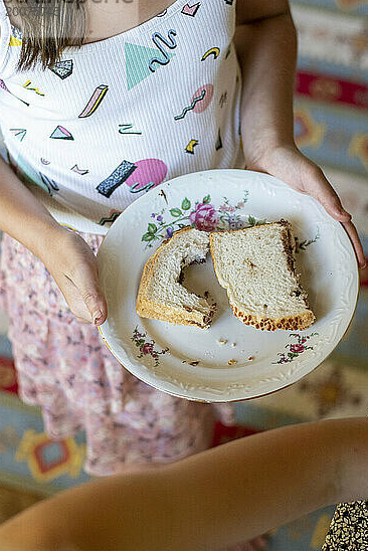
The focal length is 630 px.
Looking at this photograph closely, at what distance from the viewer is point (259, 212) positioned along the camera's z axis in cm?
94

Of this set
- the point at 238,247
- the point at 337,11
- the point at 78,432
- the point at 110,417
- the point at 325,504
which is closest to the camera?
the point at 325,504

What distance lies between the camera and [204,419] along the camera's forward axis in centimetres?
126

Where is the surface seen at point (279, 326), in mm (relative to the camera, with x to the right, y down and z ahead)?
(125, 67, 828)

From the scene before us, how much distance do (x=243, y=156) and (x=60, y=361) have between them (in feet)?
1.52

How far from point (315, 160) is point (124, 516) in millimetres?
1550

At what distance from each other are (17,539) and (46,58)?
1.83 feet

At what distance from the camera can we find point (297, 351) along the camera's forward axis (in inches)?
32.1

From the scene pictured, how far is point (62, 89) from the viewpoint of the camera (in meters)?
0.78

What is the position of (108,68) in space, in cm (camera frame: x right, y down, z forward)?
(-9, -26, 77)

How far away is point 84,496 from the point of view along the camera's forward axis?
413 millimetres

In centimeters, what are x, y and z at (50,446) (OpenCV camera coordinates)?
(-31, 40, 146)

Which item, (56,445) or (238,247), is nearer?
(238,247)

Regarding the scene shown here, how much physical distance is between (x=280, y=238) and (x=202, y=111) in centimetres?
21

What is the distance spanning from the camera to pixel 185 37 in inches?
31.4

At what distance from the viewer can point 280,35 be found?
101 cm

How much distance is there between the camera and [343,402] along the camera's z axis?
1.47 metres

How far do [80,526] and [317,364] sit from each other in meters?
0.45

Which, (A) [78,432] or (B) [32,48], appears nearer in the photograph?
(B) [32,48]

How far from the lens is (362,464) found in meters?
0.59

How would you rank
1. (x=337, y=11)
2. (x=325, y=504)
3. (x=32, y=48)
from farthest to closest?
1. (x=337, y=11)
2. (x=32, y=48)
3. (x=325, y=504)

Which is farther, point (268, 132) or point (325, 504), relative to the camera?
point (268, 132)

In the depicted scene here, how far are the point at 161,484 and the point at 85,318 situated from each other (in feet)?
1.25
